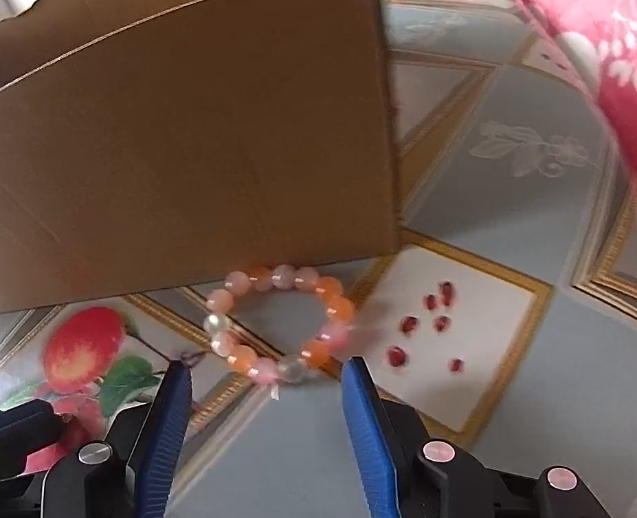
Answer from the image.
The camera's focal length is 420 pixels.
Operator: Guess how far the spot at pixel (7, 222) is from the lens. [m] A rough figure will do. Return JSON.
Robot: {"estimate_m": 0.12}
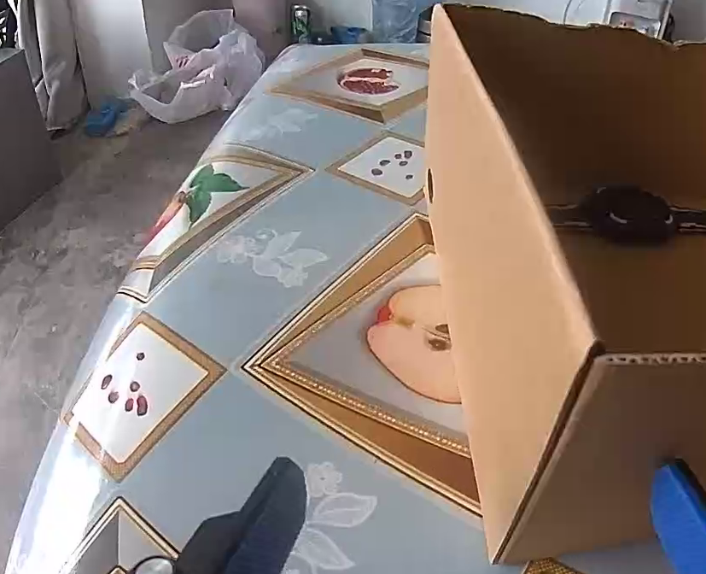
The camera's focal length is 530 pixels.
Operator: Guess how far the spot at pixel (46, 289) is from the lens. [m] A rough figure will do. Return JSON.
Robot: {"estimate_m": 0.98}
